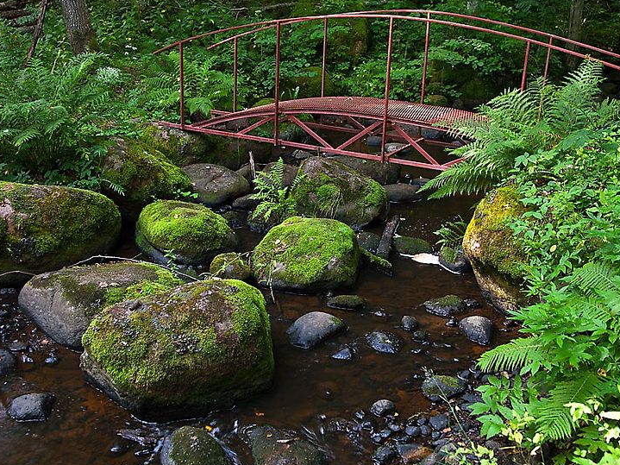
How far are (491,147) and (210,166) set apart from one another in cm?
403

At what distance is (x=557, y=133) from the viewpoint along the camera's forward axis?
5.99 m

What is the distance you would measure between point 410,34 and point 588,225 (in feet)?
31.1

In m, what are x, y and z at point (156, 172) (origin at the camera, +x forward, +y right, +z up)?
(7.70, -1.92, 0.75)

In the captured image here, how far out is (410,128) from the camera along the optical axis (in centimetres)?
1162

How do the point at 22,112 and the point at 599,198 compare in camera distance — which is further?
the point at 22,112

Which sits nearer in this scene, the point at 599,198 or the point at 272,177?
the point at 599,198

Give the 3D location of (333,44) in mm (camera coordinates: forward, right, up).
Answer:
(12545, 474, 3832)

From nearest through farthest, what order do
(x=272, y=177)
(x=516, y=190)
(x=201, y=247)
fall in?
(x=516, y=190), (x=201, y=247), (x=272, y=177)

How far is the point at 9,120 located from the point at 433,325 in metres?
5.18

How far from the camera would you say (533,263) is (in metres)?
4.31

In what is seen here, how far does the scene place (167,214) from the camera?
6.86 m

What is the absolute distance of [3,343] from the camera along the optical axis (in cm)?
515

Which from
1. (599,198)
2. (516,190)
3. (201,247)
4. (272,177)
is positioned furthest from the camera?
(272,177)

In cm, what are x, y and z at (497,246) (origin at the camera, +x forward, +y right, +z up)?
(568, 173, -13)

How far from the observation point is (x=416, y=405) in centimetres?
451

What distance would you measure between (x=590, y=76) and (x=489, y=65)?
19.9ft

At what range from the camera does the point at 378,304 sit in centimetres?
593

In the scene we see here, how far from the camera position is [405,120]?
7.45 metres

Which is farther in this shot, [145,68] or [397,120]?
[145,68]

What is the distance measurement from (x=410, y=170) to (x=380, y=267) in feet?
11.7

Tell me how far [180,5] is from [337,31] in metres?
4.16

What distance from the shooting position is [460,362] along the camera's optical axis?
5.02 metres
